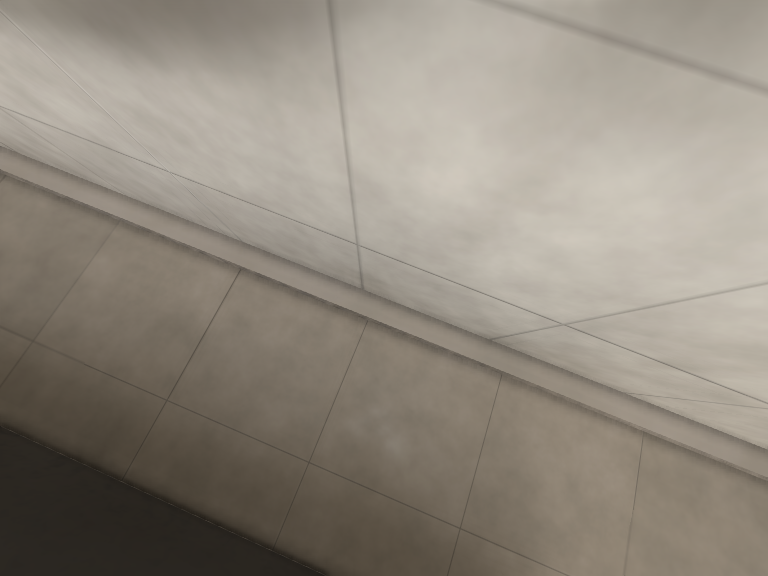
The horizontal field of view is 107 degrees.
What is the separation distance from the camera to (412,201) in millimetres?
383

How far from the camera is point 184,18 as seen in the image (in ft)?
0.839

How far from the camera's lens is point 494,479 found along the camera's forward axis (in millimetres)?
905

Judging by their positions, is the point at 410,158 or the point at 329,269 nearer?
the point at 410,158

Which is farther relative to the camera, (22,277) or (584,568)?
(22,277)

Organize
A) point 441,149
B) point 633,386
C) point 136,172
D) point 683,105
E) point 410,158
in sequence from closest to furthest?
1. point 683,105
2. point 441,149
3. point 410,158
4. point 136,172
5. point 633,386

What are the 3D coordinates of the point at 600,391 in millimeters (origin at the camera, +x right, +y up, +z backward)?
(688, -329, -911)

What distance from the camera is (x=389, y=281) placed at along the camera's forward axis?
76.2 centimetres

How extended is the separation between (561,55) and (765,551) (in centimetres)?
160.3

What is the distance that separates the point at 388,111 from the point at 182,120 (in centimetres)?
34.0

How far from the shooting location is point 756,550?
88.6cm

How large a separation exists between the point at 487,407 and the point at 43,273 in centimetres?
161.2

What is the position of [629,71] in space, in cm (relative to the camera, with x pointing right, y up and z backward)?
(14.8, 13.0, -17.2)

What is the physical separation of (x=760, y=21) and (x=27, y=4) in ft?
2.054

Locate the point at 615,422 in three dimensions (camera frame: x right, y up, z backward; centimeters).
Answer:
(77.9, -45.3, -96.5)

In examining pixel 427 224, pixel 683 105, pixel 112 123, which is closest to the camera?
pixel 683 105

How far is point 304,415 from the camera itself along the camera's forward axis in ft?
3.047

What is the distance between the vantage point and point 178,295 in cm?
101.1

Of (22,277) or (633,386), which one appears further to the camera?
(22,277)

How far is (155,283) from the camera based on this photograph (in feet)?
3.340

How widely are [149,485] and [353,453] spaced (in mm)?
614

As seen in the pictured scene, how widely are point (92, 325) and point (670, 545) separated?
1.984 m

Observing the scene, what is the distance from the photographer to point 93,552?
24.41 inches
